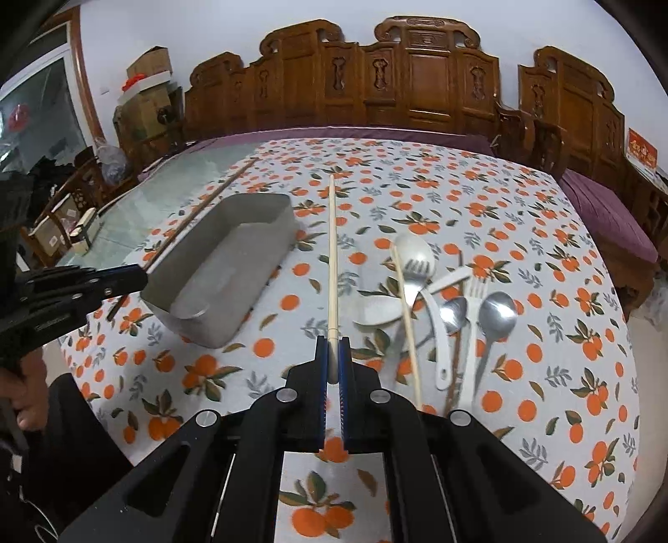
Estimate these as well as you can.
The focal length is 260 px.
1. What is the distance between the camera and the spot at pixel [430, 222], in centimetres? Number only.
33.8
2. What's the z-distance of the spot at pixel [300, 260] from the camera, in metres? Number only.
0.313
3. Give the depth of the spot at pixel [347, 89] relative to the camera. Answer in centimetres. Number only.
106.0
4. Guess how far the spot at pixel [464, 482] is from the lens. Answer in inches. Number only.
1.7
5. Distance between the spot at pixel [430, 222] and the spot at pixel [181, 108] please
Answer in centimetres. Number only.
219.0
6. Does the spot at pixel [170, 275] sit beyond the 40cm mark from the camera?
No
